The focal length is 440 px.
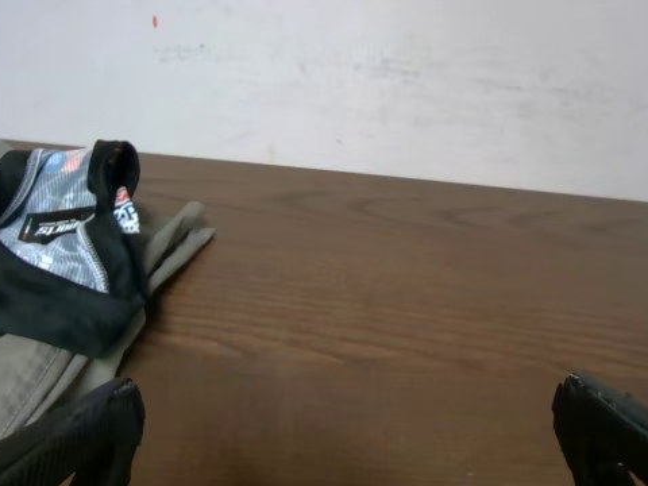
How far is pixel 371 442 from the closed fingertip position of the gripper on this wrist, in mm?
195

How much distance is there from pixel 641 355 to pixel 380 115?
38.8cm

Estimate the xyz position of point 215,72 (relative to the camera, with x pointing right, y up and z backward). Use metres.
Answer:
(-0.133, 0.211, -0.548)

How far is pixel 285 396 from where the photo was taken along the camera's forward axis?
292 mm

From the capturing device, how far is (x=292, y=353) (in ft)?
1.064

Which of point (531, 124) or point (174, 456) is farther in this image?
point (531, 124)

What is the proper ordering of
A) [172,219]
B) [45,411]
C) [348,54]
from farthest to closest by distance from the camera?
[348,54] → [172,219] → [45,411]

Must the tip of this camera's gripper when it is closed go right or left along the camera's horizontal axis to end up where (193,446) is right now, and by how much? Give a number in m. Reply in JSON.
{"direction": "left", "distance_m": 0.080}

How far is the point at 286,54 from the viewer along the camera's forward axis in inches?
20.78

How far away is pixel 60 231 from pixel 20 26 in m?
0.384

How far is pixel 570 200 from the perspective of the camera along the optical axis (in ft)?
1.966

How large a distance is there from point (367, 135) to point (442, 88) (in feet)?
0.362

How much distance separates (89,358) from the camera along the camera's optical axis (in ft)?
0.879

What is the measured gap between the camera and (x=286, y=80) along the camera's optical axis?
1.786 ft

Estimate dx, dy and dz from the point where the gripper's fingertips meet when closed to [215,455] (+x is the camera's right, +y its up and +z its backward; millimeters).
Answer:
(-67, -88, -159)

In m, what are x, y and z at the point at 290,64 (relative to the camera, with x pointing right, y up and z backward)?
(-0.039, 0.216, -0.533)

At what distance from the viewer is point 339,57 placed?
52.5cm

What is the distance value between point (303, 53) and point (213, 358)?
0.378 meters

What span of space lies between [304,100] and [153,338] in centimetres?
35.4

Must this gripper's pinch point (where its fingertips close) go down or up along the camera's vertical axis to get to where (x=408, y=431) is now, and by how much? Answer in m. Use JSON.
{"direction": "down", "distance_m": 0.086}

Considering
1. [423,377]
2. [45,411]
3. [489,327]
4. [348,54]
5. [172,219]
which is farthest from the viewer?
[348,54]

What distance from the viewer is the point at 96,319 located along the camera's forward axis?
0.256 metres

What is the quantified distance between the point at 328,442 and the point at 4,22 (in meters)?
0.602

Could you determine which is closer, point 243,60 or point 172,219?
point 172,219

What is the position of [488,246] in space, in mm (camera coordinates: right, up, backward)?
(182, -4, -475)

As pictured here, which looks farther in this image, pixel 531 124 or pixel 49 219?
pixel 531 124

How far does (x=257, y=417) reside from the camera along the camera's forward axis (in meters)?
0.277
